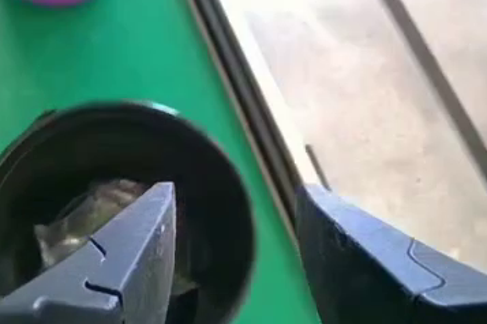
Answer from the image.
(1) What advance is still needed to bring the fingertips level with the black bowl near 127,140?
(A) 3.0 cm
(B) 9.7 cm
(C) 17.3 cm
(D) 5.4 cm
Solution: C
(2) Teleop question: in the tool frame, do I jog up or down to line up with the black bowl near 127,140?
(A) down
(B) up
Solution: A
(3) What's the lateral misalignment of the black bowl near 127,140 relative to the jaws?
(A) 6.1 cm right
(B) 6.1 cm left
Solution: B
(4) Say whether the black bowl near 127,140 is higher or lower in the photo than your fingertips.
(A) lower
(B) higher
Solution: B
